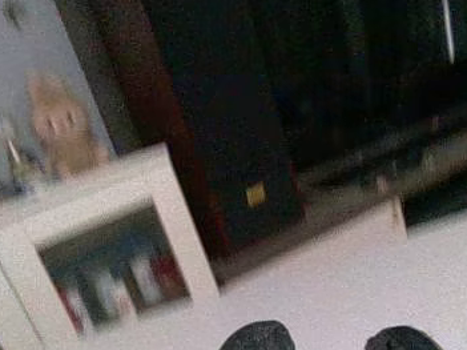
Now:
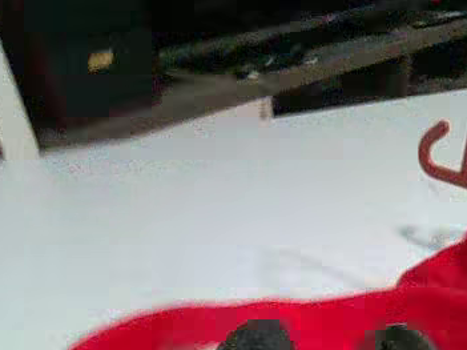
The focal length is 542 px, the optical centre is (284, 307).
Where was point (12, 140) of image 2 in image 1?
[193, 274]
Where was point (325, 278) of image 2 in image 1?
out of view
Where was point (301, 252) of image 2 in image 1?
out of view
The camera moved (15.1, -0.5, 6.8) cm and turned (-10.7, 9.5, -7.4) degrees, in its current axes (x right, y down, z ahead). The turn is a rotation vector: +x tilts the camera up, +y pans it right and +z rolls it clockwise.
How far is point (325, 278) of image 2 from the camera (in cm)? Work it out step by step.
Same point in image 1: out of view, so can't triangulate
Estimated depth ~ 35.2 cm
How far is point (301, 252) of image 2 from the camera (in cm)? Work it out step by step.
Same point in image 1: out of view, so can't triangulate
Estimated depth ~ 38.4 cm
